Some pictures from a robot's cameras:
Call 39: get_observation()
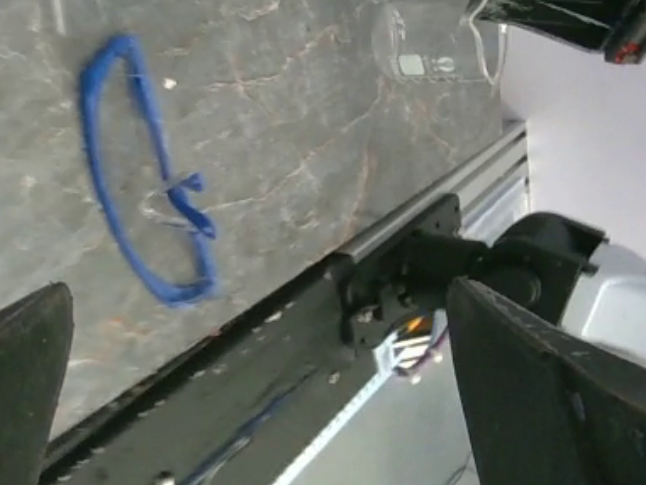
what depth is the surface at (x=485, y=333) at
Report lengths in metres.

0.129

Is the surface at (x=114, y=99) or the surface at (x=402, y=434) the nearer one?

surface at (x=114, y=99)

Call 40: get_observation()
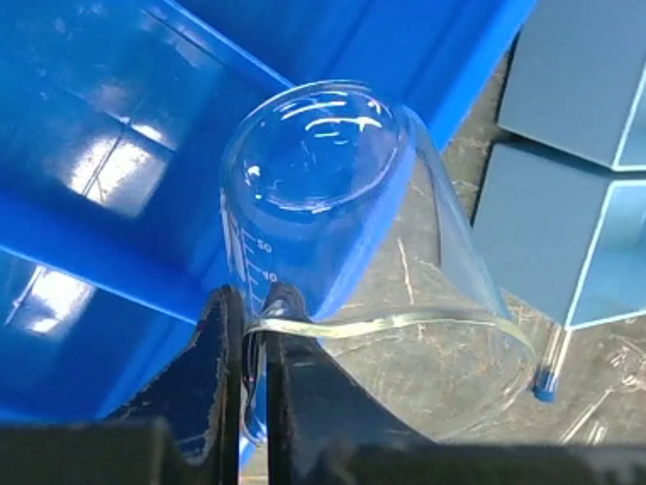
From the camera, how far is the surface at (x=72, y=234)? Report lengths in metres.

0.231

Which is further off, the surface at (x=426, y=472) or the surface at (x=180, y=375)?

surface at (x=180, y=375)

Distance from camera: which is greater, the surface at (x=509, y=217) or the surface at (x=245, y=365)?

surface at (x=509, y=217)

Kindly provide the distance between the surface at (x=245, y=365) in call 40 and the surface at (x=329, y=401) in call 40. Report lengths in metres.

0.019

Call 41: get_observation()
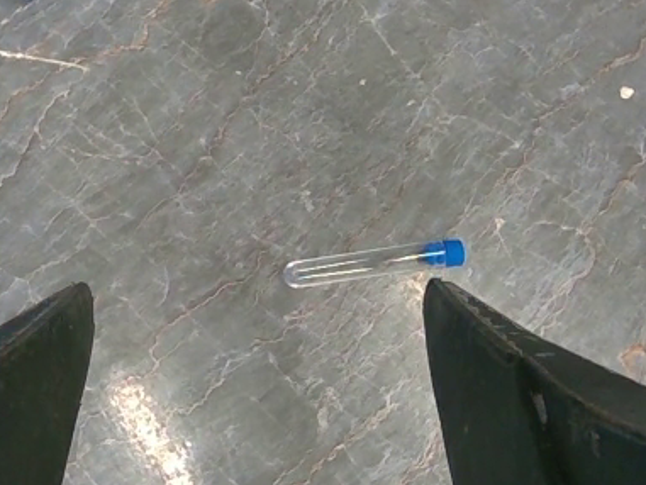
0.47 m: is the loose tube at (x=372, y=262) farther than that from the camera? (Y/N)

N.

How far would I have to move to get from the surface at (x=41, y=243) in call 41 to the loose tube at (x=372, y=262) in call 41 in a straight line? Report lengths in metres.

0.158

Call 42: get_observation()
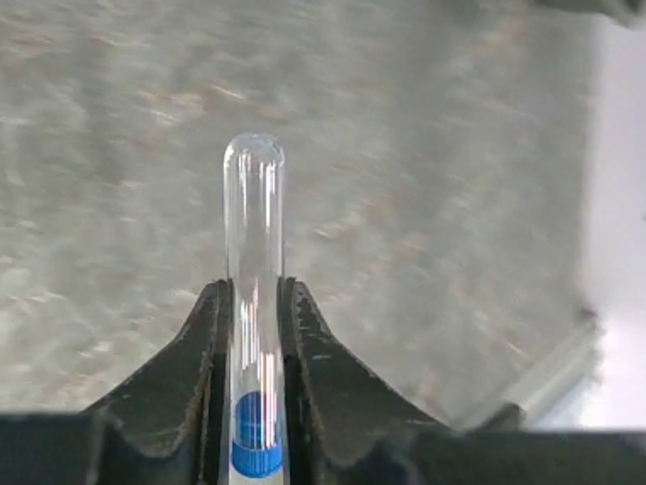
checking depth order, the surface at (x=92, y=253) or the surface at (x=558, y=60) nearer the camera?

surface at (x=92, y=253)

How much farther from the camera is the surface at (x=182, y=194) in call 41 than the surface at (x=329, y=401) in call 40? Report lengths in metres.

0.232

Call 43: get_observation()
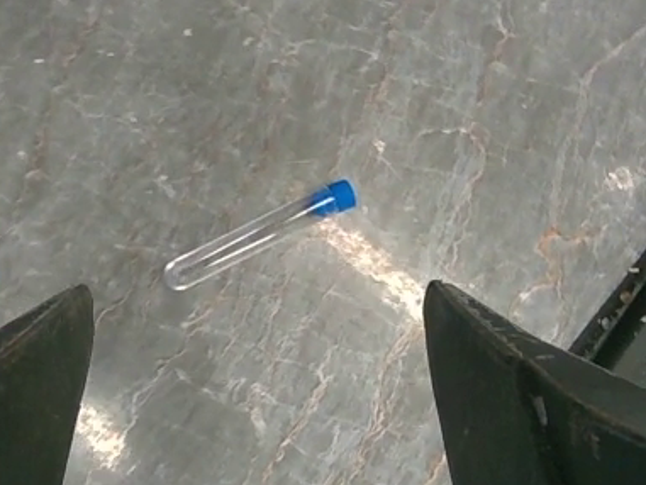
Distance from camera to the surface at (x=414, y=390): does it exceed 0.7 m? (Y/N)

N.

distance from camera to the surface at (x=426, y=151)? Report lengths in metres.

0.299

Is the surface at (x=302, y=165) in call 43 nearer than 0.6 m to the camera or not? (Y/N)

Y.

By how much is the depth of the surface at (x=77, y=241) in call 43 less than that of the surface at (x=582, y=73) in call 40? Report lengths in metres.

0.042

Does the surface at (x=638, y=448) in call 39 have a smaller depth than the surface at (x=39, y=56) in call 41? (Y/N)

Y.

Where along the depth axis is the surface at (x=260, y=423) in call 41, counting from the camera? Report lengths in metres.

0.308

